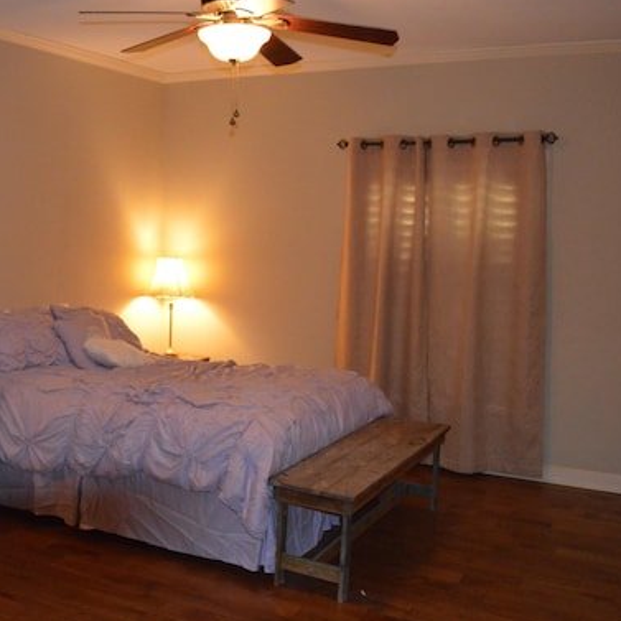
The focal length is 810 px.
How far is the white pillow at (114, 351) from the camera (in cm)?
476.2
